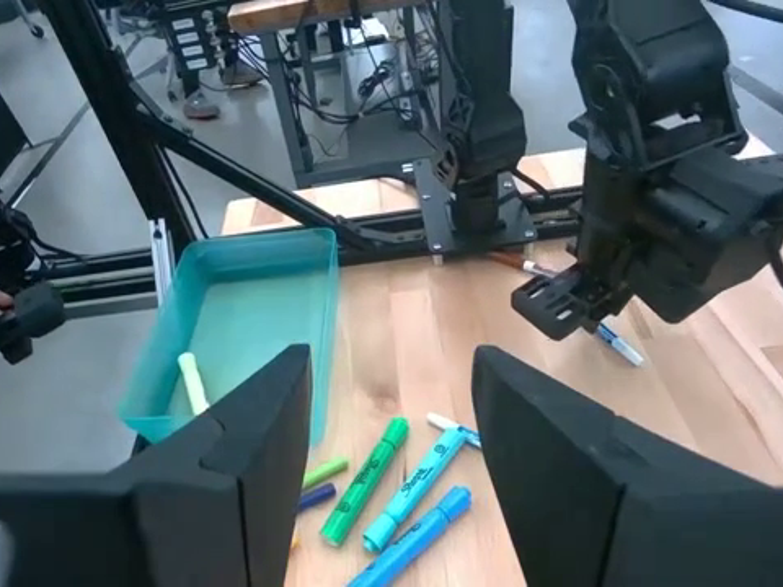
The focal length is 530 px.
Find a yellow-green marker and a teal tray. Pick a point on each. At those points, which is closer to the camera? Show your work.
Yellow-green marker: at (346, 512), depth ~ 42.1 cm
Teal tray: at (252, 295), depth ~ 65.6 cm
Depths: 42.1 < 65.6
Answer: yellow-green marker
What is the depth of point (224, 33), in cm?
185.9
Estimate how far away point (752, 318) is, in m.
0.502
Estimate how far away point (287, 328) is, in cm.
60.4
